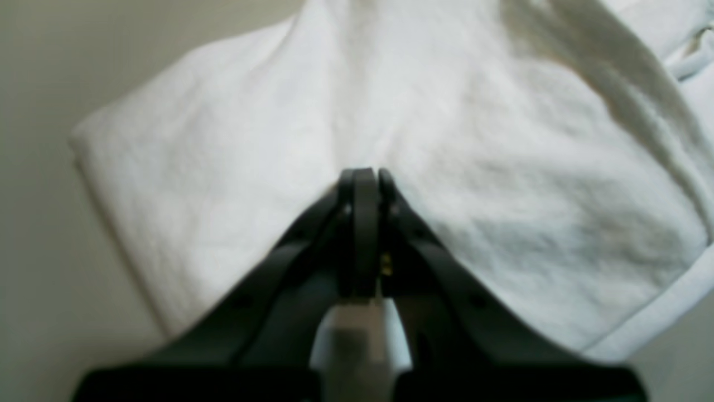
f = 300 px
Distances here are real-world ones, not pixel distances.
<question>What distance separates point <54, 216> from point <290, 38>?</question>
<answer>~15.3cm.</answer>
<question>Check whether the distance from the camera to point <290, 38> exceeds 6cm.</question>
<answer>Yes.</answer>
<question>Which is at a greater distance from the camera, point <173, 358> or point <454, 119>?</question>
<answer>Point <454, 119>.</answer>
